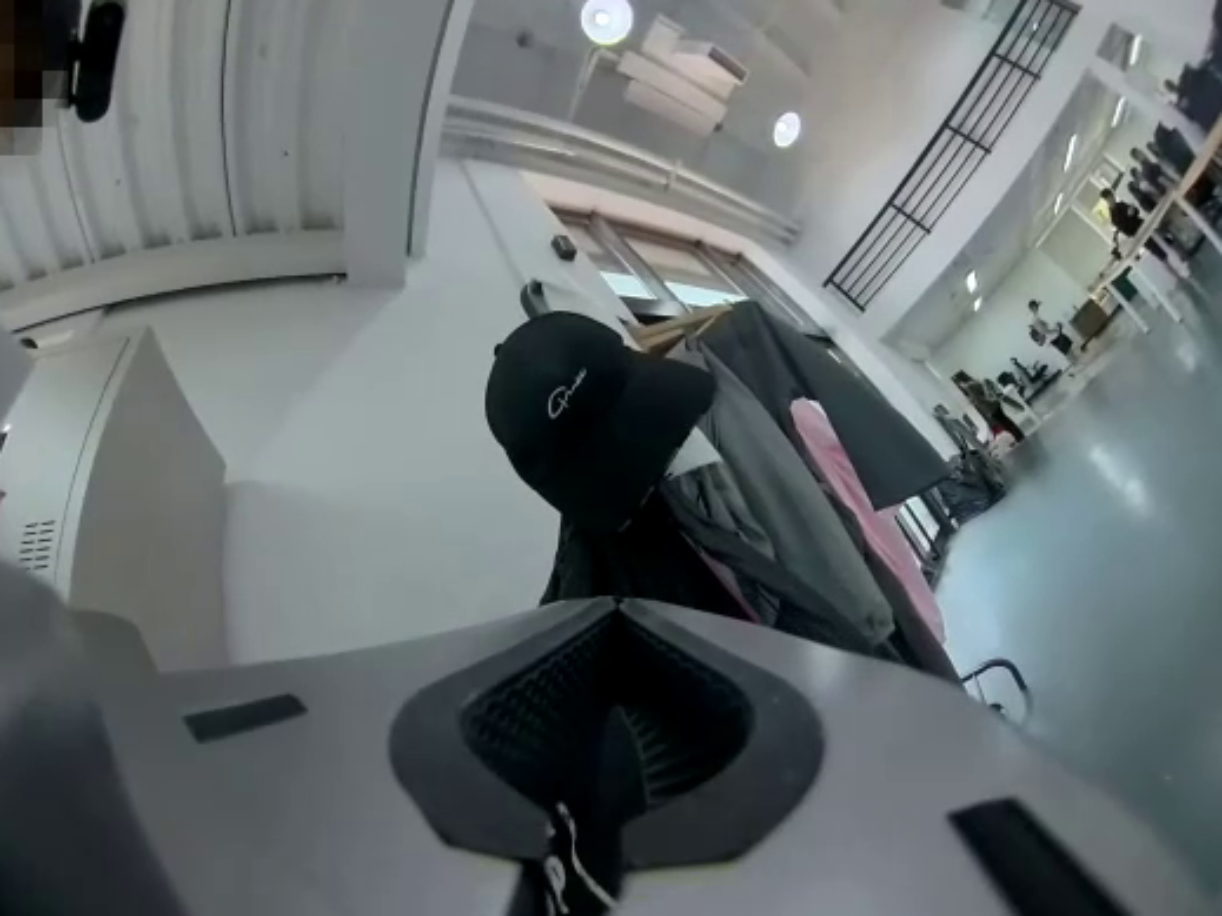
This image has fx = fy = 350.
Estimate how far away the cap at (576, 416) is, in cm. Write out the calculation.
Physical size ≈ 15.1 cm
Edges: (530, 485), (626, 345)
Size in the image = √((626 − 530)² + (485 − 345)²) = 170 px
Distance from the camera = focal length × physical size ÷ size in the image = 350 × 15.1 ÷ 170 = 31.1 cm
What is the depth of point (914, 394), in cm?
367.7
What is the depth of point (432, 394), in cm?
101.0
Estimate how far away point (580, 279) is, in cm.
179.8
